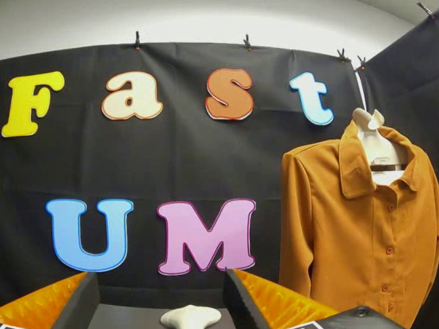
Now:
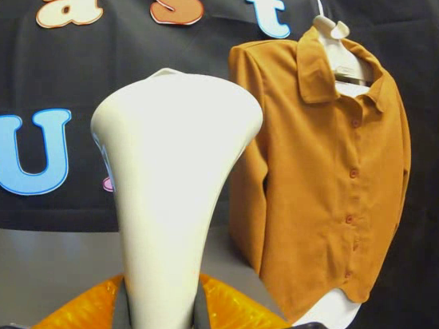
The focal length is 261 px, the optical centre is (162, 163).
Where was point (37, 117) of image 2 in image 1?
[101, 205]
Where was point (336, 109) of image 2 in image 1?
[373, 198]
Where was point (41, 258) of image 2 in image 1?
out of view
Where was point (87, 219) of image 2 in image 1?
[140, 297]
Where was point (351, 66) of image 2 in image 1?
[387, 154]
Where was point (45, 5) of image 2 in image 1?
[109, 94]
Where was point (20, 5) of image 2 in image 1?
[85, 90]
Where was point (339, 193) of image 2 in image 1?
[376, 268]
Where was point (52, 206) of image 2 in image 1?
[109, 283]
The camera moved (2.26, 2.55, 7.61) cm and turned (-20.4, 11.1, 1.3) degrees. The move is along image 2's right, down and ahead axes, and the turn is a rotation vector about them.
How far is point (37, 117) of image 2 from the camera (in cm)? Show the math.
Match in image 1: (101, 205)
Lens distortion: too large to triangulate
Depth ≈ 80.8 cm
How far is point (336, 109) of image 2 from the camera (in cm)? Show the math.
Match in image 1: (373, 198)
Lens distortion: too large to triangulate
Depth ≈ 36.2 cm
